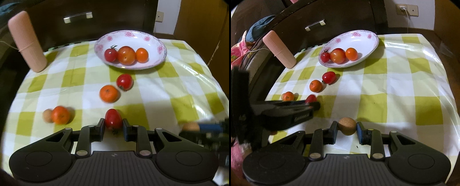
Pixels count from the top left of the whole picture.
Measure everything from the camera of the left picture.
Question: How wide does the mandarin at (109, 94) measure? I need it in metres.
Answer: About 0.03 metres.

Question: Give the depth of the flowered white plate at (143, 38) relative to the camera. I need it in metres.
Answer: It's roughly 0.29 metres from the lens.

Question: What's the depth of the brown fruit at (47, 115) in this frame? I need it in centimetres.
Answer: The camera is 16 centimetres from the brown fruit at (47, 115).

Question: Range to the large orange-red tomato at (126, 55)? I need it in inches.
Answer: Close to 9 inches.

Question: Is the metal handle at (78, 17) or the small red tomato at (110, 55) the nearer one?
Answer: Pretty sure it's the small red tomato.

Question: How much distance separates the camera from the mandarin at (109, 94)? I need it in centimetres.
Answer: Around 18 centimetres.

